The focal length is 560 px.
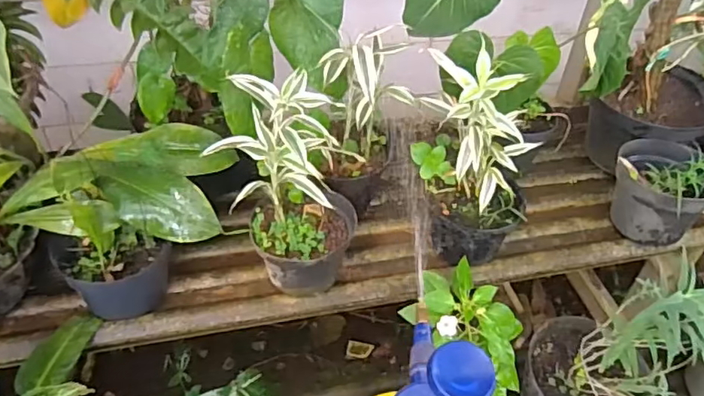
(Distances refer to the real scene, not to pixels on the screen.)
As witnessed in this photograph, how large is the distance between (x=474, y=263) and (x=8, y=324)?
0.793m

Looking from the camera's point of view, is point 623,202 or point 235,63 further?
point 623,202

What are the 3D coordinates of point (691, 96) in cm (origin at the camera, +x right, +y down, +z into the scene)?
(76.4, -22.8, 121.9)

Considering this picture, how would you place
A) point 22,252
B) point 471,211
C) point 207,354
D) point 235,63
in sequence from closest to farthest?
1. point 235,63
2. point 22,252
3. point 471,211
4. point 207,354

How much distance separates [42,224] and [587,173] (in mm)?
1088

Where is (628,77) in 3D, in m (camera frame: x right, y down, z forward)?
(0.611, -0.267, 1.201)

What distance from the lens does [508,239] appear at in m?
1.102

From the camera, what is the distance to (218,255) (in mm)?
1049

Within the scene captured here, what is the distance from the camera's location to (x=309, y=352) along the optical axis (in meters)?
1.846

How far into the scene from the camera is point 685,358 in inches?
33.70

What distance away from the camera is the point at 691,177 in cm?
100.3

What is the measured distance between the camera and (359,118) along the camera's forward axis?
100.4 cm

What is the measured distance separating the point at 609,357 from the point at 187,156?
760 mm

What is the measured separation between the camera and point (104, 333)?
90.5 centimetres

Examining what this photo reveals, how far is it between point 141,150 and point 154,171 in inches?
1.46

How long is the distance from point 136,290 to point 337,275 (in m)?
0.333

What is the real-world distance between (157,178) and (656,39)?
99.4 centimetres

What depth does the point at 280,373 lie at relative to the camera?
1751 mm

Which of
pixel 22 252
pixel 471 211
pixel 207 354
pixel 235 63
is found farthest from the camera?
pixel 207 354

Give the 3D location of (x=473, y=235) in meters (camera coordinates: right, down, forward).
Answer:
(0.209, 0.063, 0.953)

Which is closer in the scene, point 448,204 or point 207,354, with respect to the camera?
point 448,204

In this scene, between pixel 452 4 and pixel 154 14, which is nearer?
pixel 154 14

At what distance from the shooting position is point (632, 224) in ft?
3.476
